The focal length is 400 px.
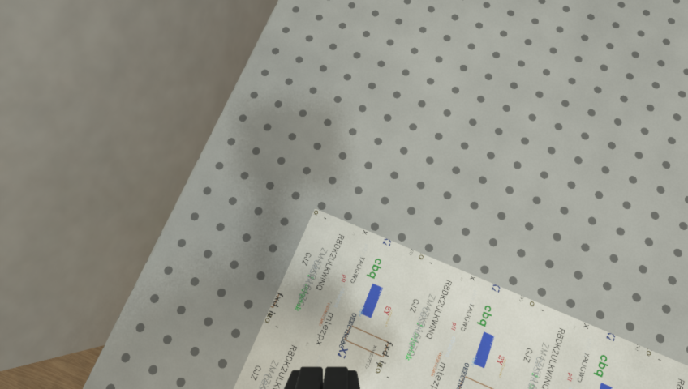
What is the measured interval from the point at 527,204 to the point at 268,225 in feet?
0.457

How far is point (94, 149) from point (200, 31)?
28.1 cm

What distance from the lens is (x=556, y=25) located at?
23.7cm

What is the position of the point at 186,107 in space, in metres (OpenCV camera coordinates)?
(-0.295, -0.163, 0.738)

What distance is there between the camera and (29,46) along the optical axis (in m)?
0.411

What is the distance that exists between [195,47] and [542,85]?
63.0 cm

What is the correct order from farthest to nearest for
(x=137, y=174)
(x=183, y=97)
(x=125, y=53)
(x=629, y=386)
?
(x=183, y=97), (x=137, y=174), (x=125, y=53), (x=629, y=386)

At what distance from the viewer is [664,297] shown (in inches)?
7.92

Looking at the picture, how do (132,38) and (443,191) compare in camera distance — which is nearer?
(443,191)

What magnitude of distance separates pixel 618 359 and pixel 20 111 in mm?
565

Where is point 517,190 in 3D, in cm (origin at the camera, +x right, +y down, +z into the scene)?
(9.4, -0.2, 21.4)

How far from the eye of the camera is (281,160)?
21.8cm

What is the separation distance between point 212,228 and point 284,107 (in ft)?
0.256

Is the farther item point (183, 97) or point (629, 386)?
point (183, 97)

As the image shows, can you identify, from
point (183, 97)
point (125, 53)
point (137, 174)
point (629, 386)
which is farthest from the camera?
point (183, 97)

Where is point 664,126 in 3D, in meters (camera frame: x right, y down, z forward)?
(0.180, -0.038, 0.222)

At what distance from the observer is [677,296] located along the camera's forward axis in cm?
20.1

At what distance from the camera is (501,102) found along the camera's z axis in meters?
0.225

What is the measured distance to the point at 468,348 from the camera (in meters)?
0.196

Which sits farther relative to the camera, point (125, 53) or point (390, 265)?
point (125, 53)

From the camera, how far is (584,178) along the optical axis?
0.215m

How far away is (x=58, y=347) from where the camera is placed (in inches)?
25.22

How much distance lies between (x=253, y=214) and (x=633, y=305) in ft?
0.658
